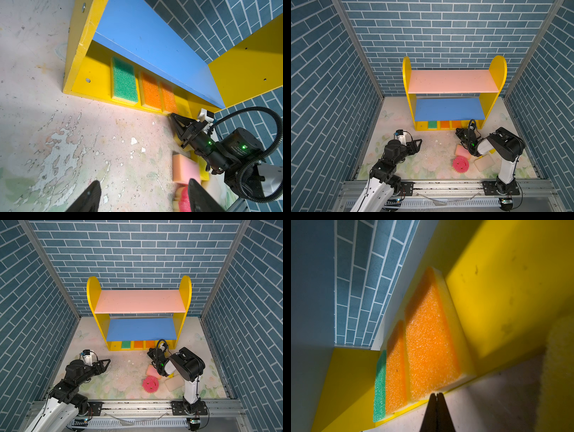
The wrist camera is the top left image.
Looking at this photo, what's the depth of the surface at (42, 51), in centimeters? 25.0 centimeters
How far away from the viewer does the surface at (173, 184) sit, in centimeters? 32.1 centimeters
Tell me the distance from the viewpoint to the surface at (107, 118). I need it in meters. 0.278 meters
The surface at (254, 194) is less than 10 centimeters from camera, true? no
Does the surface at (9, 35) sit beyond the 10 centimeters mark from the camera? yes
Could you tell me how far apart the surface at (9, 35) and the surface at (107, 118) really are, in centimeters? 21.8 centimeters
